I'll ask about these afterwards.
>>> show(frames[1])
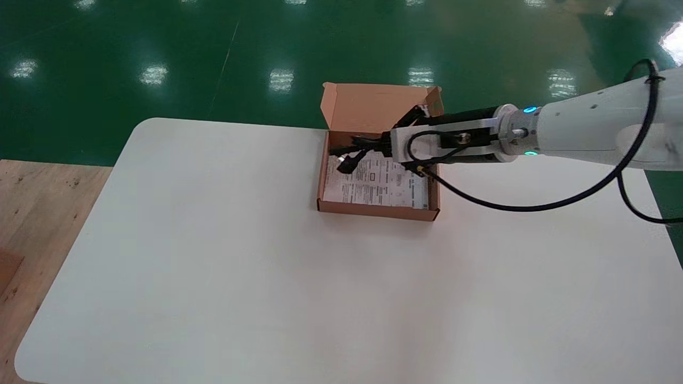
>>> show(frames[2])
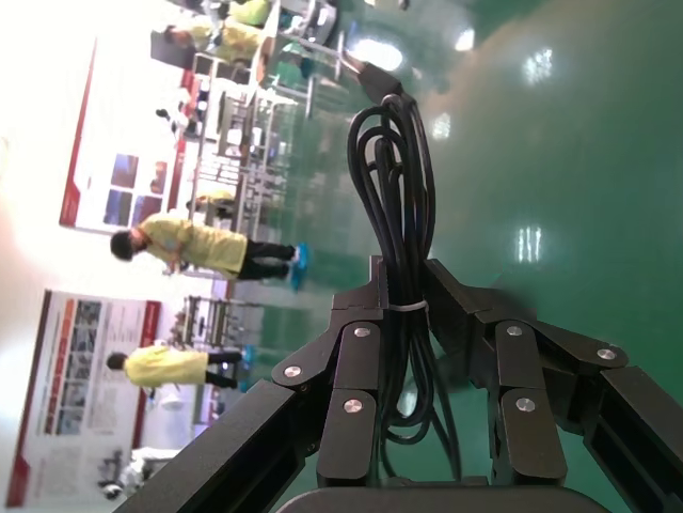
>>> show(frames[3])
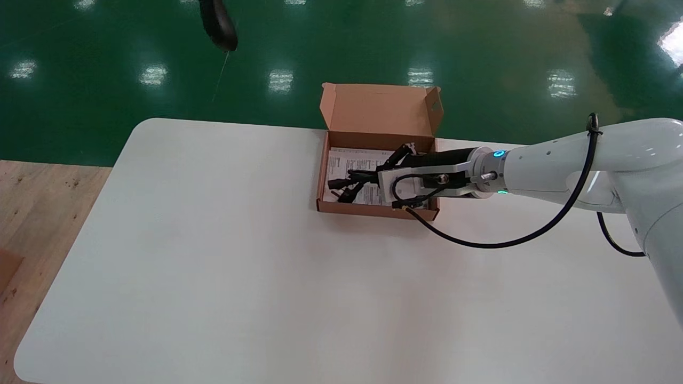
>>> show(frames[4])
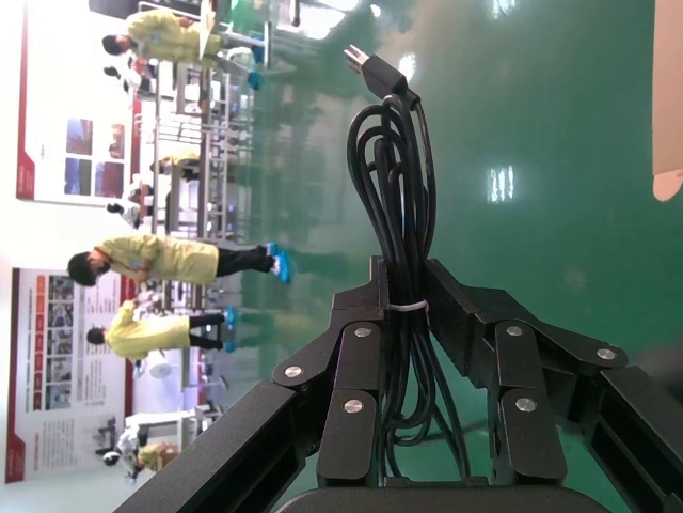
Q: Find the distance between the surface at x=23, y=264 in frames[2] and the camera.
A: 476 cm.
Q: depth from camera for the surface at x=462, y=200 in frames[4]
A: 83 cm.
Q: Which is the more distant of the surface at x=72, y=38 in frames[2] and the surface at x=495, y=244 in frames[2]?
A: The surface at x=72, y=38 in frames[2].
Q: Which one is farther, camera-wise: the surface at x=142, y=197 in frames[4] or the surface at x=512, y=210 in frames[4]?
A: The surface at x=142, y=197 in frames[4].
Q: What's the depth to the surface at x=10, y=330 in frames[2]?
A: 475 cm.
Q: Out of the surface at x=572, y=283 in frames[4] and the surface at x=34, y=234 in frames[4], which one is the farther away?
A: The surface at x=34, y=234 in frames[4].
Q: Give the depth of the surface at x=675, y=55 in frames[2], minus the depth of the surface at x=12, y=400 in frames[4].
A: -429 cm.
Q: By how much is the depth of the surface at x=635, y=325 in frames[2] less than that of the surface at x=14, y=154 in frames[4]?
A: 408 cm.
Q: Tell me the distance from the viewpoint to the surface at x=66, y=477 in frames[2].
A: 481 cm.
